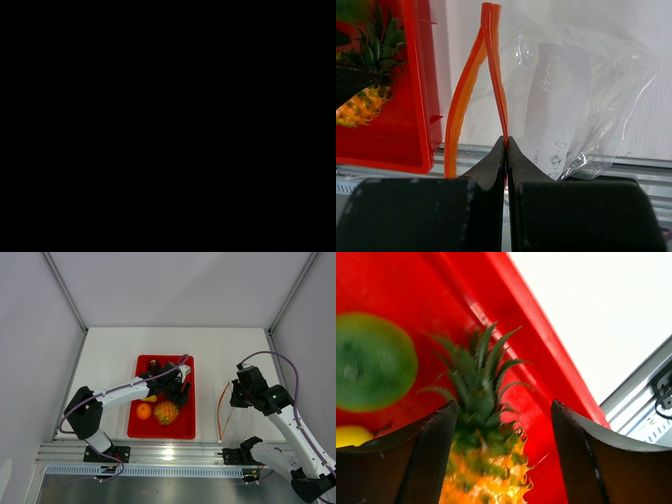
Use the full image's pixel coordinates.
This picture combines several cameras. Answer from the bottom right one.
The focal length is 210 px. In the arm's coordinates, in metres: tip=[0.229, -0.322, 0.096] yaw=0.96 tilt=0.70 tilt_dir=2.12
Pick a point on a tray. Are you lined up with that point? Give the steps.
Tray: pixel (520, 310)
Where the gripper would land if lowered straight down: (495, 393)
Offset right in the image ≈ 0.019 m
Offset up in the image ≈ 0.064 m
Image right, in the arm's axes = (cos(yaw), sin(yaw)) = (cos(0.96), sin(0.96)) = (0.574, 0.819)
Image up, in the arm's axes = (-sin(yaw), cos(yaw)) = (-0.819, 0.574)
Move = offset right * image right + offset up * image up = 0.019 * (0.574, 0.819) + 0.064 * (-0.819, 0.574) = (-0.042, 0.052) m
New position = tip + move = (0.229, -0.322) + (-0.042, 0.052) = (0.187, -0.270) m
Length of the move = sqrt((-0.042)^2 + 0.052^2) = 0.067 m
Lined up (within 0.02 m)? 0.067 >= 0.02, so no
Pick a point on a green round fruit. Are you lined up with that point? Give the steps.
Green round fruit: pixel (372, 362)
Where the gripper would land if lowered straight down: (495, 393)
Offset right in the image ≈ -0.084 m
Offset up in the image ≈ 0.030 m
Image right, in the arm's axes = (cos(yaw), sin(yaw)) = (cos(0.96), sin(0.96)) = (0.574, 0.819)
Image up, in the arm's axes = (-sin(yaw), cos(yaw)) = (-0.819, 0.574)
Move = offset right * image right + offset up * image up = -0.084 * (0.574, 0.819) + 0.030 * (-0.819, 0.574) = (-0.073, -0.052) m
New position = tip + move = (0.229, -0.322) + (-0.073, -0.052) = (0.156, -0.374) m
Length of the move = sqrt((-0.073)^2 + (-0.052)^2) = 0.090 m
Lined up (within 0.02 m)? 0.090 >= 0.02, so no
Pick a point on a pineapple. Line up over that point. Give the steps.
Pineapple: pixel (485, 462)
Where the gripper would land if lowered straight down: (495, 393)
Offset right in the image ≈ -0.015 m
Offset up in the image ≈ -0.043 m
Image right, in the arm's axes = (cos(yaw), sin(yaw)) = (cos(0.96), sin(0.96)) = (0.574, 0.819)
Image up, in the arm's axes = (-sin(yaw), cos(yaw)) = (-0.819, 0.574)
Move = offset right * image right + offset up * image up = -0.015 * (0.574, 0.819) + (-0.043) * (-0.819, 0.574) = (0.027, -0.037) m
New position = tip + move = (0.229, -0.322) + (0.027, -0.037) = (0.256, -0.359) m
Length of the move = sqrt(0.027^2 + (-0.037)^2) = 0.046 m
Already lined up (within 0.02 m)? 0.046 >= 0.02, so no
